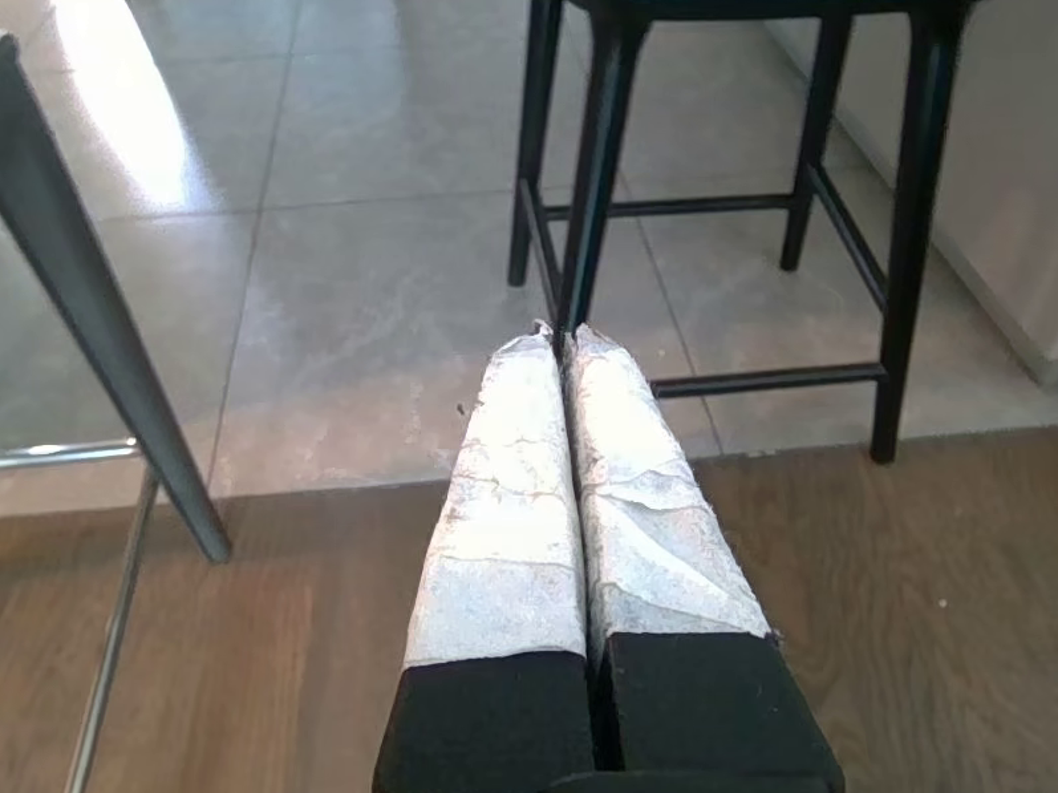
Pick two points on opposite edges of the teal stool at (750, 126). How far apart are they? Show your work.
True span ≈ 45.9 cm
Endpoints: (527, 61), (937, 181)
Span in the image = √((937 − 527)² + (181 − 61)²) = 427 px
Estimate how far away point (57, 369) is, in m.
1.174
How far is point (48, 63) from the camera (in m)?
1.879
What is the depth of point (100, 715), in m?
0.682
